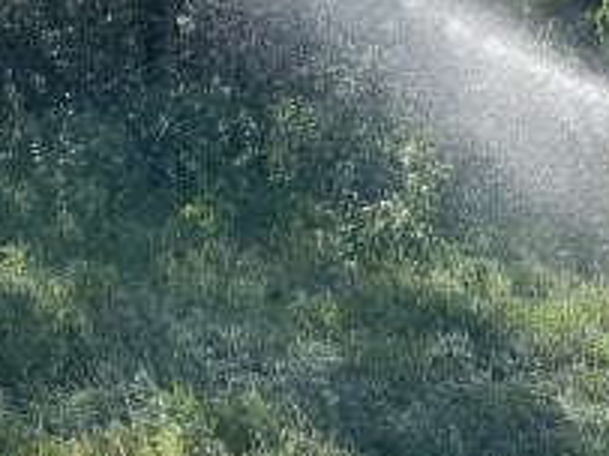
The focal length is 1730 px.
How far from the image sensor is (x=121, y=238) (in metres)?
10.3

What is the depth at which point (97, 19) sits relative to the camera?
15.0 meters

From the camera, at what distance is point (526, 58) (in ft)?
48.1

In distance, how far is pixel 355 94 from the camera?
13.1 metres

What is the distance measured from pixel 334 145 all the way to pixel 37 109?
12.1ft

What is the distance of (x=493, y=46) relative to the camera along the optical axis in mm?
15099

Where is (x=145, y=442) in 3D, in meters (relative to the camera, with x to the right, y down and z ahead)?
(-0.56, 0.77, 6.31)

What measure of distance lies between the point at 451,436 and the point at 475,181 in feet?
15.7

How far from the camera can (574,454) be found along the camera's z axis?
624cm

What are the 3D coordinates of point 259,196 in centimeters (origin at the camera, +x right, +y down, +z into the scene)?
(-29, -21, 1158)

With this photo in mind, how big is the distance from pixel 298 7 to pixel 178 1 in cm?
103

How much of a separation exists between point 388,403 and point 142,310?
5.69 feet

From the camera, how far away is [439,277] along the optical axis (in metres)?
9.17

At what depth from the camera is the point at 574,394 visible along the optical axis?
707 centimetres

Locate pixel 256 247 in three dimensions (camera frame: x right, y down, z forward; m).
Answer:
(-0.27, 0.11, 10.08)

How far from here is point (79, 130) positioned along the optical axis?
13088mm

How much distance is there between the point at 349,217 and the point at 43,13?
5.23 m
